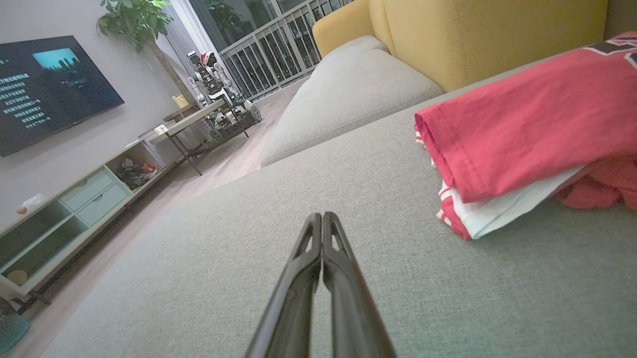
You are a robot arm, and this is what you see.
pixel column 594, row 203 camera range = 6.3 inches
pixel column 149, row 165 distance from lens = 98.3 inches
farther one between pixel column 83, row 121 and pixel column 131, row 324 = pixel column 83, row 121
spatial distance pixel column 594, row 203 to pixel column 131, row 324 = 18.7 inches
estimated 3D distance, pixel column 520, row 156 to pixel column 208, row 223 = 16.1 inches
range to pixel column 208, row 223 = 16.0 inches
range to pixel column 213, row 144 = 115.7 inches
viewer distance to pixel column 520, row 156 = 6.8 inches
